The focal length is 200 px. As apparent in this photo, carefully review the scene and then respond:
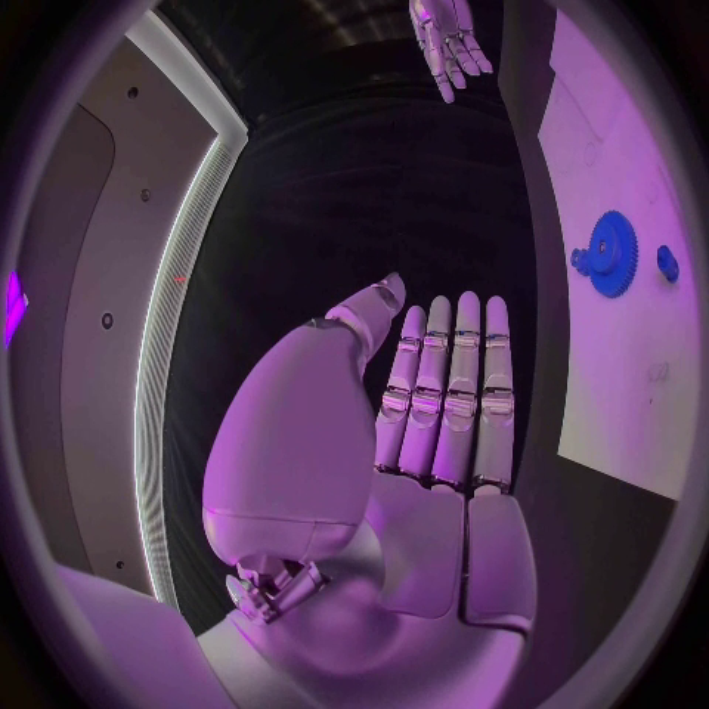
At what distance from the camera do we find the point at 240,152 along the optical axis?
3.799 ft

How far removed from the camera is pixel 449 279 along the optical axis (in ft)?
1.521

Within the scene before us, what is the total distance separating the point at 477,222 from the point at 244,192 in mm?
1218

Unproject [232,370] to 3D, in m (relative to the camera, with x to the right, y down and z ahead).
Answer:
(-0.508, 0.046, 0.727)

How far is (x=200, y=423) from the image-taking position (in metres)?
0.800

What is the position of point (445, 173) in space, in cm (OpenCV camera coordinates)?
(27.3, -45.5, 49.6)

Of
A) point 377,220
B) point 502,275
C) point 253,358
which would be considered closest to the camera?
point 502,275

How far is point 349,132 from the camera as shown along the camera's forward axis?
0.675 m

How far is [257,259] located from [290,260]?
0.671ft

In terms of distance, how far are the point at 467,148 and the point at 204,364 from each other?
4.317 feet

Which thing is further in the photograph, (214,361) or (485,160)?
(214,361)

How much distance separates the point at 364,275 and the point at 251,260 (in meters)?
0.549

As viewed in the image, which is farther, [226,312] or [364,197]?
[226,312]

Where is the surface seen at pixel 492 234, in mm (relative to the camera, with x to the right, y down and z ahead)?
(378, -273, 451)

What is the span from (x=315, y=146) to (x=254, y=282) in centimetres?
59.4

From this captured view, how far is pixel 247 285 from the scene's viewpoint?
75.8 centimetres

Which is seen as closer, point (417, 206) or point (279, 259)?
point (417, 206)

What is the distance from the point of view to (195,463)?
2.576 ft

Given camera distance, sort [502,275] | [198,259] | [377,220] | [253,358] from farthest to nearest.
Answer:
[198,259] → [253,358] → [377,220] → [502,275]

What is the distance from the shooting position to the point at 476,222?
1.489 ft

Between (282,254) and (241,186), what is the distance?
77.0 cm

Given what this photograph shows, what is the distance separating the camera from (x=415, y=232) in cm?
51.2

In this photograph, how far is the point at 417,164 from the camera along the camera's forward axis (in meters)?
0.535
